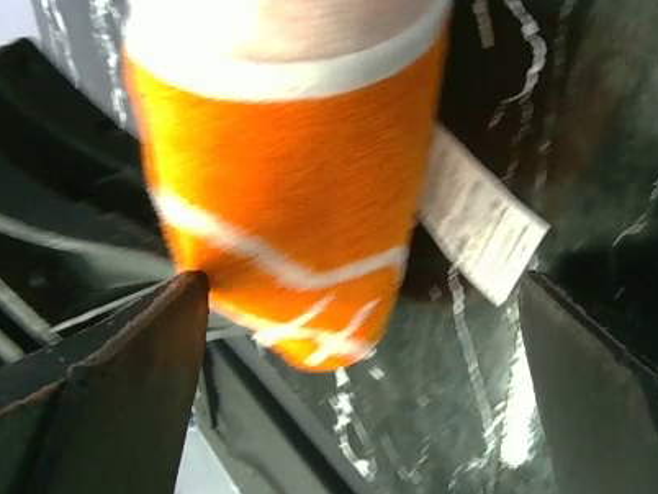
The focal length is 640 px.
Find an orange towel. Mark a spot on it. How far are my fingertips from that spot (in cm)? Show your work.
Where the fingertips would meet: pixel (362, 287), depth ~ 14.9 cm
Orange towel: pixel (285, 40), depth ~ 11.4 cm
Forward = object depth - fingertip depth = 11.4 - 14.9 = -3.5 cm
Right of the fingertips ~ -1.3 cm
Down from the fingertips ~ -4.8 cm
Distance = sqrt(forward**2 + right**2 + down**2) = sqrt((-3.5)**2 + (-1.3)**2 + (-4.8)**2) = 6.1 cm
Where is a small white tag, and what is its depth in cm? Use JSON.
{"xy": [482, 228], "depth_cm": 16.4}
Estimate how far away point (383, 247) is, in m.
0.157
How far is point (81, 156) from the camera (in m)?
0.203
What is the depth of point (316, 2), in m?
0.111
